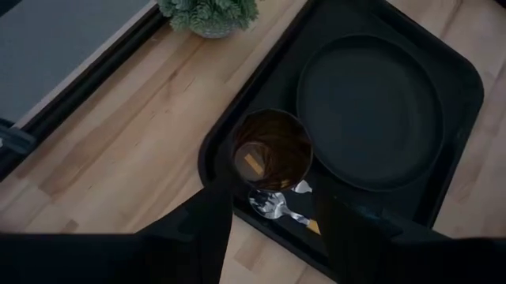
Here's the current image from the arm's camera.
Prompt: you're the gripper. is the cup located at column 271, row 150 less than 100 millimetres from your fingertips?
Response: nope

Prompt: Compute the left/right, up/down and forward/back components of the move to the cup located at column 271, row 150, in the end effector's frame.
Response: right: 13 millimetres; down: 77 millimetres; forward: 245 millimetres

